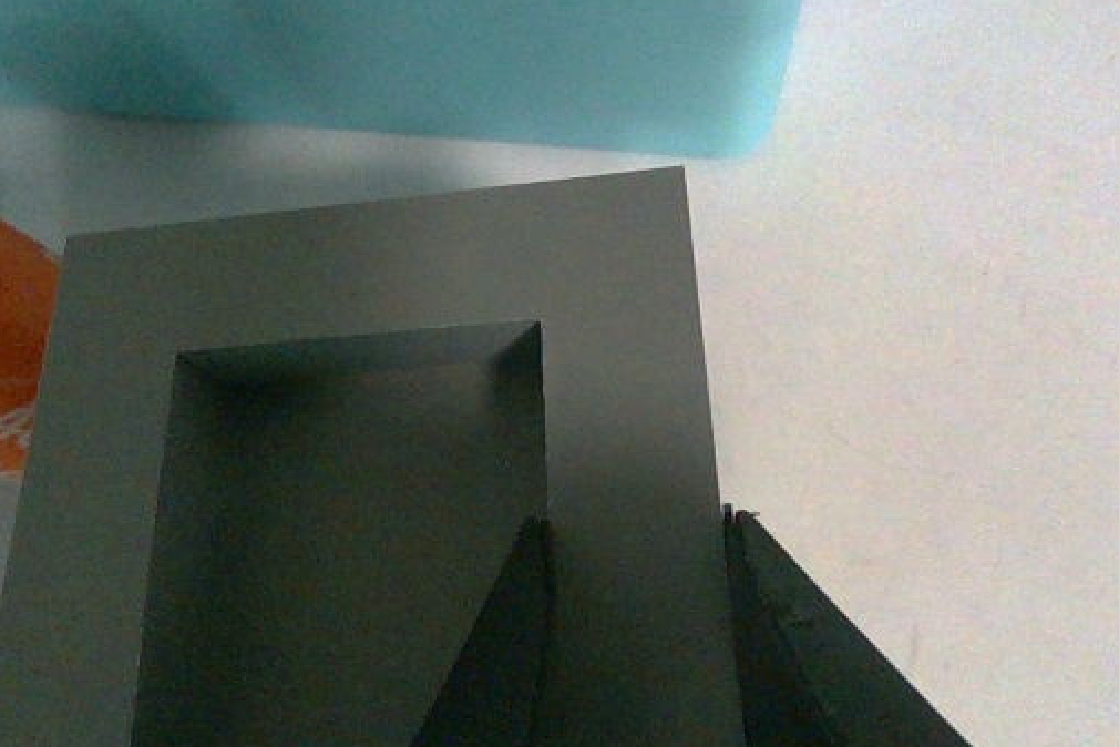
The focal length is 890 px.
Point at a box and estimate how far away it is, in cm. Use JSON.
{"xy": [311, 415], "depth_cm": 11.9}
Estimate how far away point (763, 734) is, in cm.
8.3
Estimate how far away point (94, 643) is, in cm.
10.0
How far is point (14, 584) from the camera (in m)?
0.10
